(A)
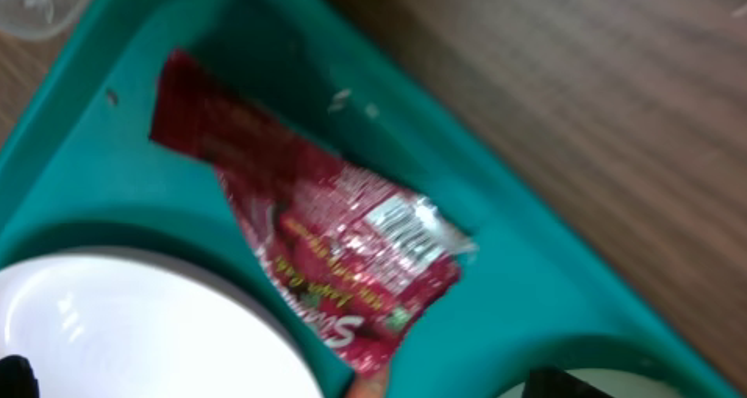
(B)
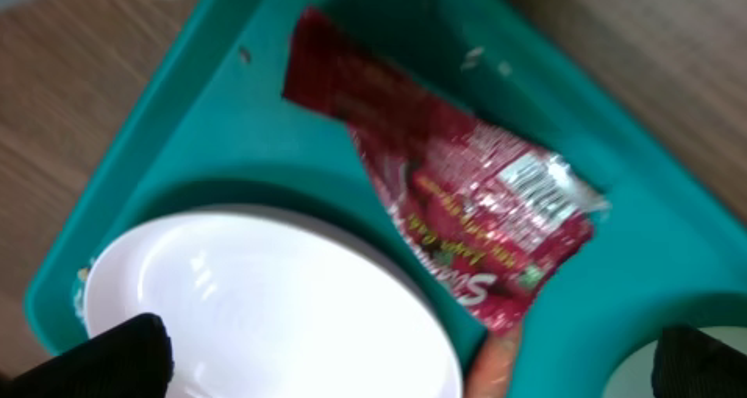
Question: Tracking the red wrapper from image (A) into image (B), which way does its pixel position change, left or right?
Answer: right

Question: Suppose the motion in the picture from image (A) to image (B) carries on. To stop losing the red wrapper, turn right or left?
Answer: right

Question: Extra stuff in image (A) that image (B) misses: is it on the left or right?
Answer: right

